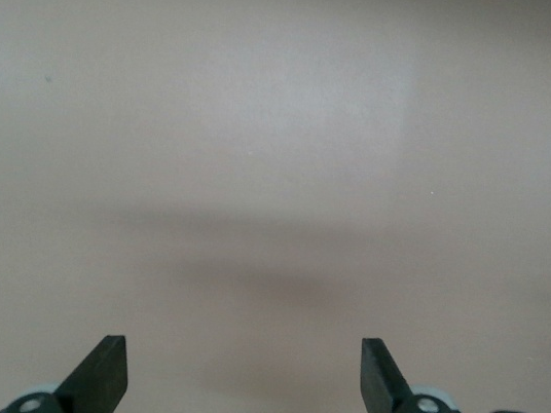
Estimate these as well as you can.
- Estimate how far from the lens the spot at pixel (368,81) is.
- Roughly 56.0 centimetres
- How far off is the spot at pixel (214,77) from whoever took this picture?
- Roughly 56.1 centimetres
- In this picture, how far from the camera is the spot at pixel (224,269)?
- Roughly 60.7 centimetres
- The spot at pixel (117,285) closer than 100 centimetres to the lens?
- Yes
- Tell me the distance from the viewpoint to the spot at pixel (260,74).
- Roughly 56.0 centimetres
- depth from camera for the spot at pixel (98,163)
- Roughly 58.2 centimetres
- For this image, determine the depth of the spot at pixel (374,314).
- Roughly 61.7 centimetres
